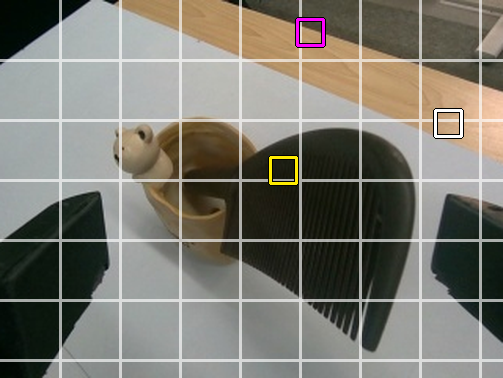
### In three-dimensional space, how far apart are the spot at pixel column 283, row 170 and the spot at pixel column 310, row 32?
13.5 inches

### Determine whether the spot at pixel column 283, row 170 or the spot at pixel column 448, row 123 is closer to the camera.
The spot at pixel column 283, row 170

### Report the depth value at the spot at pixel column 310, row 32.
16.2 inches

